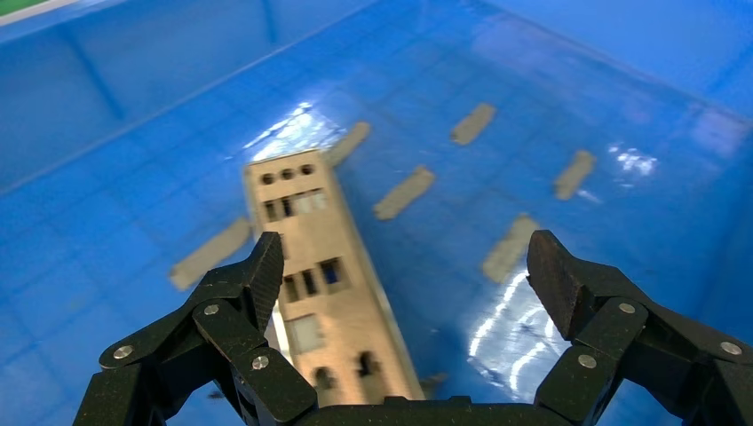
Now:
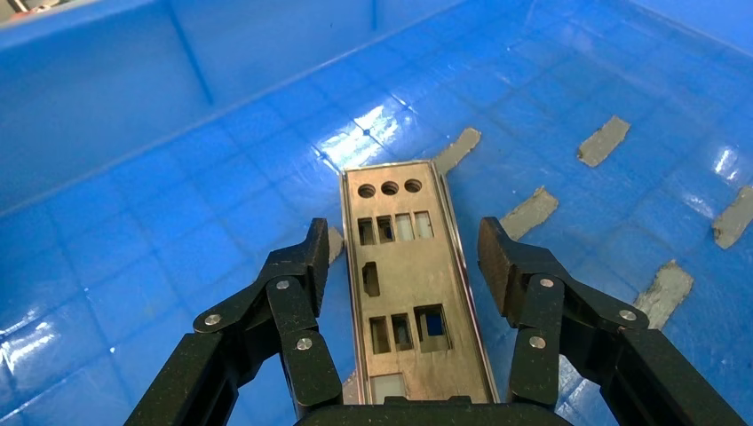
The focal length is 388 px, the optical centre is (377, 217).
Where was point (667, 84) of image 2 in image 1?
[525, 74]
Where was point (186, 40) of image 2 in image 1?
[87, 61]
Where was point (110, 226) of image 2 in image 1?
[27, 238]
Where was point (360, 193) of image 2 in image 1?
[263, 181]
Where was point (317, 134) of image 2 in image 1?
[225, 138]
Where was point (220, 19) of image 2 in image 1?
[119, 41]
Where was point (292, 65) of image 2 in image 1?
[197, 78]
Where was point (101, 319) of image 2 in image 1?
[24, 320]
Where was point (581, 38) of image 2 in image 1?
[457, 39]
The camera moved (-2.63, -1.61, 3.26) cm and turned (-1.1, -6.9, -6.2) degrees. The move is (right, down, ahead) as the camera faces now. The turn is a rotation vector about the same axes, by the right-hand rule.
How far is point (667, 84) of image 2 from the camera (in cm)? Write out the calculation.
Match in image 1: (525, 74)
Lens distortion: small
With the camera's turn undone = (525, 74) rotated by (1.1, 6.9, 6.2) degrees = (599, 77)
Disparity in x = 599 − 667 = -68 px
Pixels from centre = 599 − 377 = 222 px
Depth = (focal length × move right − pixels from centre × move ahead) / disparity = (388 × (-2.63) − 222 × 3.26) / (-68) = (-1020.44 − 723.72) / (-68) = -1744.16 / (-68) = 25.6 cm
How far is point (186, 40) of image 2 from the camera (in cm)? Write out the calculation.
Match in image 1: (87, 61)
Lens distortion: small
With the camera's turn undone = (87, 61) rotated by (1.1, 6.9, 6.2) degrees = (169, 38)
Disparity in x = 169 − 186 = -17 px
Pixels from centre = 169 − 377 = -208 px
Depth = (focal length × move right − pixels from centre × move ahead) / disparity = (388 × (-2.63) − (-208) × 3.26) / (-17) = (-1020.44 − (-678.08)) / (-17) = -342.36 / (-17) = 20.1 cm
